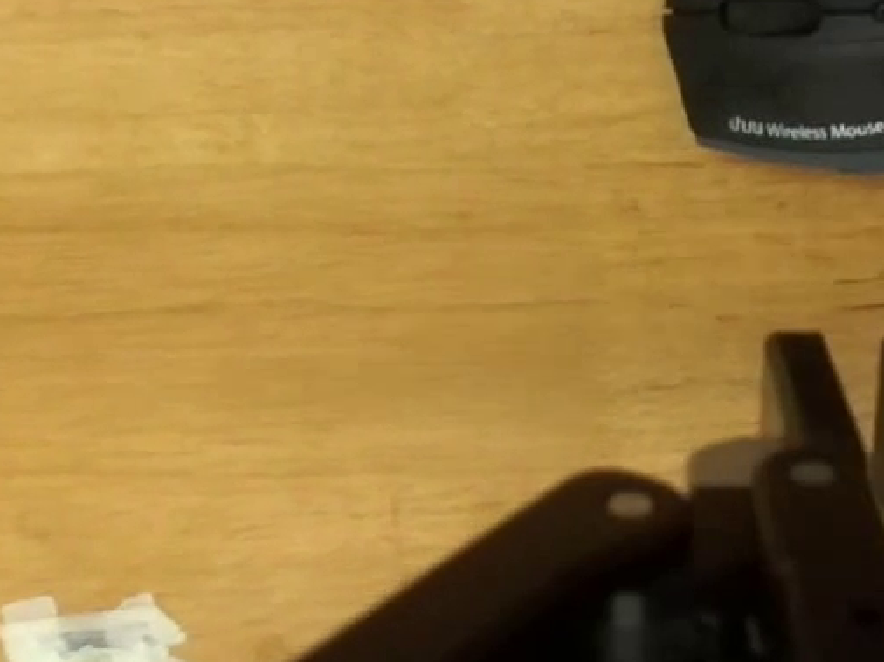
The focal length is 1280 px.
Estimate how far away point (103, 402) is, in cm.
28.4
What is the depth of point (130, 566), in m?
0.30
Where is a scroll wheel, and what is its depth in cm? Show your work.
Pixel: (760, 11)
Edges: (720, 13), (821, 13)
Size in pixels = 821 − 720 = 101 px
Real size ≈ 1.9 cm
Depth = focal length × real size ÷ size in pixels = 1280 × 1.9 ÷ 101 = 24.1 cm
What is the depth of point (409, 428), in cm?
28.7
